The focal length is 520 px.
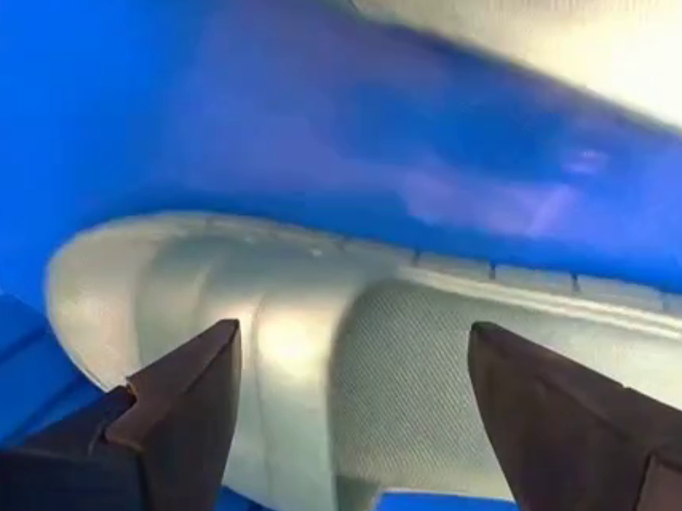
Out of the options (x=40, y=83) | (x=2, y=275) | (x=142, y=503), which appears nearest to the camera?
(x=142, y=503)

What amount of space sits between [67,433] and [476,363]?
2.93 inches

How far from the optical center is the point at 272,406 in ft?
0.50

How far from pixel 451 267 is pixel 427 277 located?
0.01m

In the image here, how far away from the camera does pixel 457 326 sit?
16.9 centimetres

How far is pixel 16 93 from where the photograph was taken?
205mm

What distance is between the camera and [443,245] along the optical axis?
0.620 ft

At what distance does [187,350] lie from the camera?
3.44 inches

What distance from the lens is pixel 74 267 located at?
196mm

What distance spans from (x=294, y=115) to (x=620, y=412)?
145mm

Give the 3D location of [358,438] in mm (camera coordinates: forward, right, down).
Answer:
(186, 6, 66)

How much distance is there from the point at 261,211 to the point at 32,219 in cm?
11.3

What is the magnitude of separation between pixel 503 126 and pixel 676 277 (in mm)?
76

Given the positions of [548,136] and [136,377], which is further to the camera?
[548,136]

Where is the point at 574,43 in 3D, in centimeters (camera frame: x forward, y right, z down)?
(13.1, 5.8, -5.3)

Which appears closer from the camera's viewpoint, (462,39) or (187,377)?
(187,377)

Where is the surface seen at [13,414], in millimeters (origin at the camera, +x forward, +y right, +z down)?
(197, -130, 63)

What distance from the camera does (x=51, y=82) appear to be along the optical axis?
19.9 cm

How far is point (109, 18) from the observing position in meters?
0.18

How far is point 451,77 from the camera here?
169mm

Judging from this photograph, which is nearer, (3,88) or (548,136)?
(548,136)

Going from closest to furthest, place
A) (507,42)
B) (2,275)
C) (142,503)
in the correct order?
(142,503) → (507,42) → (2,275)

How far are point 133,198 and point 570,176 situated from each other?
0.17 metres
